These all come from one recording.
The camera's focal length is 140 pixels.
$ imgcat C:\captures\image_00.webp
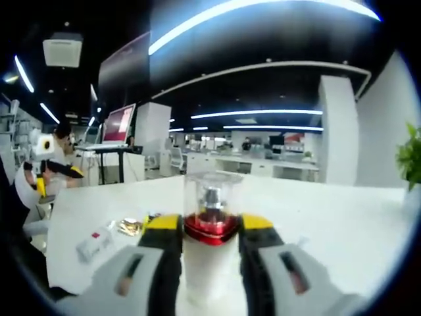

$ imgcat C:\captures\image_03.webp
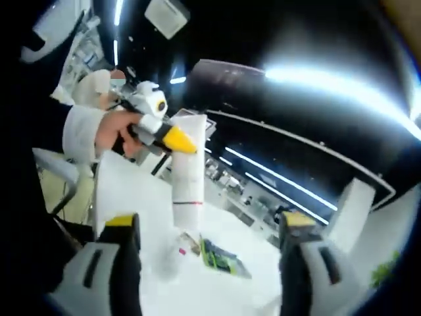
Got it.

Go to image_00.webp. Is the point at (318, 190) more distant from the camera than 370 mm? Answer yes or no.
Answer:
Yes.
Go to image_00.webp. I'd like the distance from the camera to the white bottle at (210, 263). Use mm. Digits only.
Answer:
85
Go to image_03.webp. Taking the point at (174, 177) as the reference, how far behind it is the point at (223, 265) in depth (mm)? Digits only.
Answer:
74
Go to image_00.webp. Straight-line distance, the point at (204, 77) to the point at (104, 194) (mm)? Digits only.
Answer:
3249
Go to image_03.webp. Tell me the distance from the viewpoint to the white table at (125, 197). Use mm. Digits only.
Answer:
267
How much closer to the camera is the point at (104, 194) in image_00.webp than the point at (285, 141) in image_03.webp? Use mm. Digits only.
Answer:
2799
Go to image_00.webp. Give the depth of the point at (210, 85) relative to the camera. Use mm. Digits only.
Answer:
3539
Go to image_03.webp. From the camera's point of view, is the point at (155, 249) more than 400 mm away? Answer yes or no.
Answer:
No.
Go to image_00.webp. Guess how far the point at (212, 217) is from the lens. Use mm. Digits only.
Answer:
89
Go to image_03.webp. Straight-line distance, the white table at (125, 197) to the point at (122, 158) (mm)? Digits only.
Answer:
256
